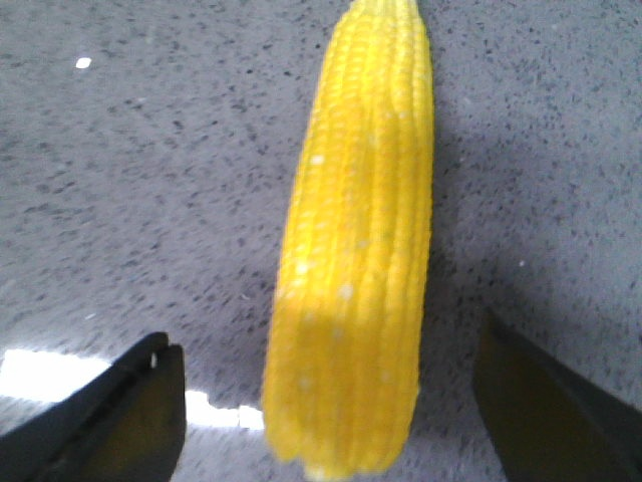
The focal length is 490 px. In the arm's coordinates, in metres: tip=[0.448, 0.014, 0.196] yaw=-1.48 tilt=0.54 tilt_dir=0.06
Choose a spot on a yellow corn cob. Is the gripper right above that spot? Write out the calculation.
Yellow corn cob: at (342, 381)
Spot straight below the gripper: (327, 355)
Offset right in the image ≈ 0.004 m
Offset up in the image ≈ -0.007 m
Image right, in the arm's axes = (cos(yaw), sin(yaw)) = (cos(-1.48), sin(-1.48)) = (0.091, -0.996)
Image up, in the arm's axes = (-sin(yaw), cos(yaw)) = (0.996, 0.091)
Move = offset right × image right + offset up × image up = 0.004 × (0.091, -0.996) + (-0.007) × (0.996, 0.091) = (-0.007, -0.005) m
New position = tip + move = (0.448, 0.014) + (-0.007, -0.005) = (0.441, 0.009) m
Distance to move = √((-0.007)² + (-0.005)²) = 0.009 m
Lined up (within 0.02 m)? 0.009 < 0.02, so yes
